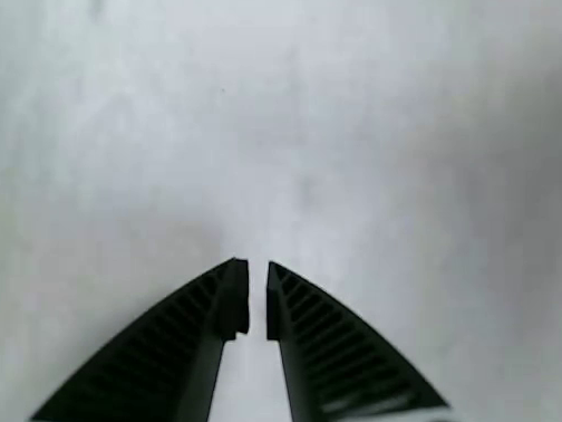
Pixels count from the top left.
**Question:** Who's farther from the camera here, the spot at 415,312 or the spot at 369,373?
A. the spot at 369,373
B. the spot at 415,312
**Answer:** B

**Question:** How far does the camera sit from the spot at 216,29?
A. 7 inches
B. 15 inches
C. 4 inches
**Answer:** A

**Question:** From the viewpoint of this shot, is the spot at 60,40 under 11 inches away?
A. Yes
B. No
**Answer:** A

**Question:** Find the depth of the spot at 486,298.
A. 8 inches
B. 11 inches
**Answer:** A

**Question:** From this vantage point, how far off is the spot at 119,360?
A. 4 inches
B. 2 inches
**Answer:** A

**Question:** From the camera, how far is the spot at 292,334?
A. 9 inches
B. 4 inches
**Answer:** B

